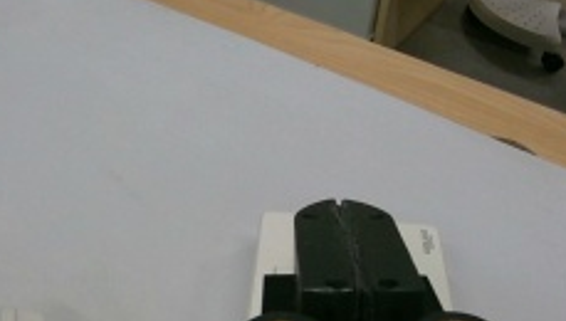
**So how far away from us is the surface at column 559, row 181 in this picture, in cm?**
32.0

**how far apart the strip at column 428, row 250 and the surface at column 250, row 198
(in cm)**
10.1

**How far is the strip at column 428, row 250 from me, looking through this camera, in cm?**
24.1

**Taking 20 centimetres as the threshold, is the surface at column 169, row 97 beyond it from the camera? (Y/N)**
Y

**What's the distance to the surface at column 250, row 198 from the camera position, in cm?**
29.3

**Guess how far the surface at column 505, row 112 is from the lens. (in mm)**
408

